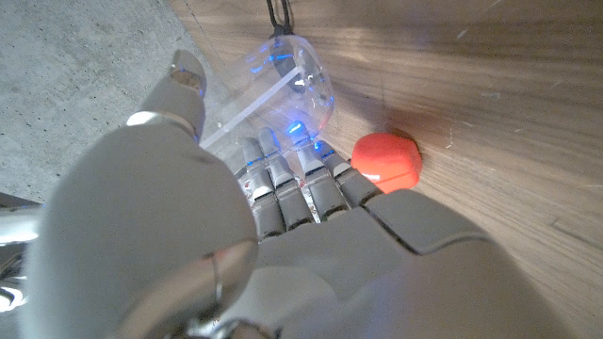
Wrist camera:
- farthest of point <462, 19> and point <473, 203>: Point <473, 203>
- distance to point <64, 114> minus distance to point <411, 164>: 45.6 cm
- camera distance point <407, 147> minus point <374, 19>: 3.6 cm
- point <447, 58> distance from lens: 12.1 cm
